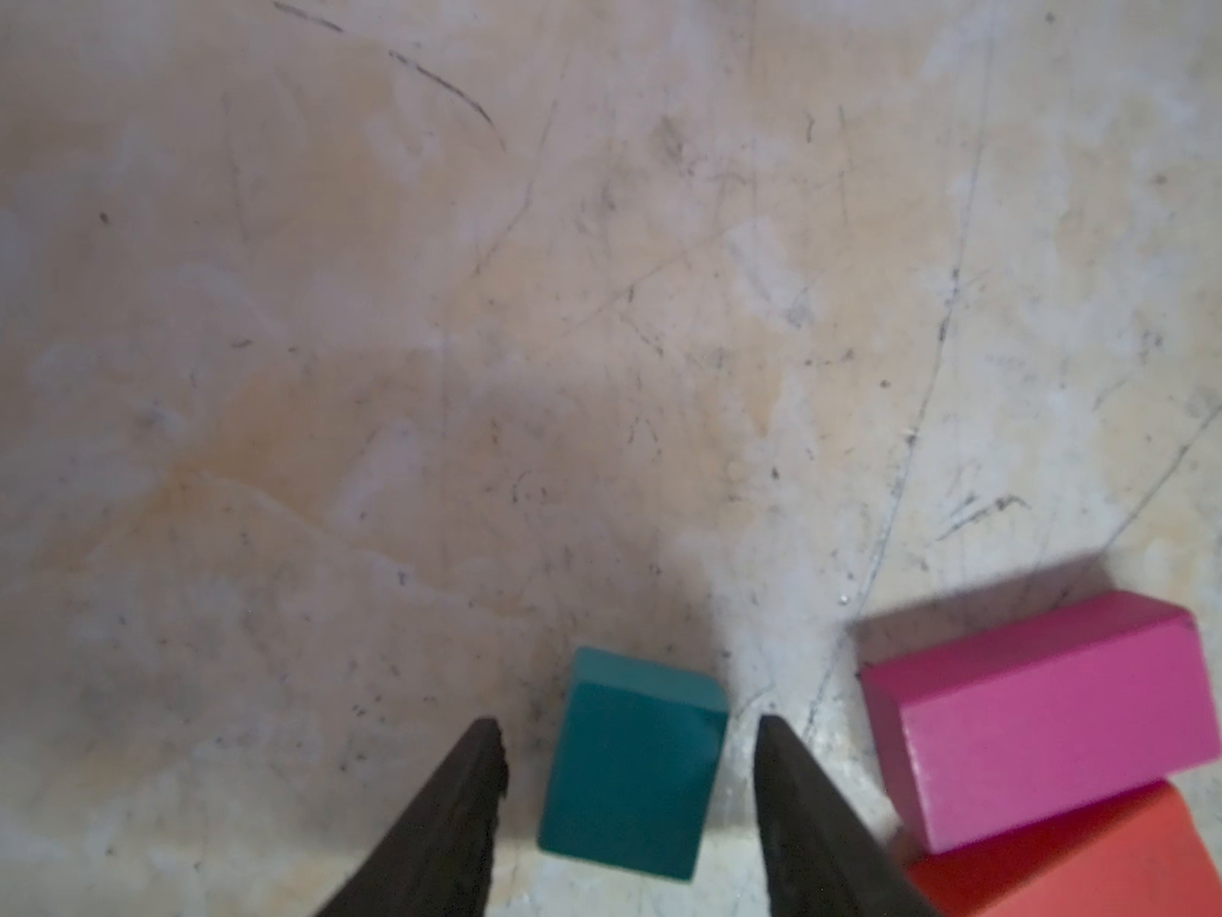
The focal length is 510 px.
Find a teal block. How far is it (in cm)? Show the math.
Location: (634, 772)
Opposite edges: (557, 747), (713, 781)
Size in pixels = √((713 − 557)² + (781 − 747)²) = 160 px
Physical size ≈ 2.8 cm
Distance from the camera = focal length × physical size / size in pixels = 510 × 2.8 / 160 = 8.9 cm
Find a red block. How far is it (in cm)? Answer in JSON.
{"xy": [1117, 857], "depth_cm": 9.7}
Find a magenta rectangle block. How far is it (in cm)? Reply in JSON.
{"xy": [1041, 714], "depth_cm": 9.6}
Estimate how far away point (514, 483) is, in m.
0.105
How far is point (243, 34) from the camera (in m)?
0.101
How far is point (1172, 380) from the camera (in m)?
0.110
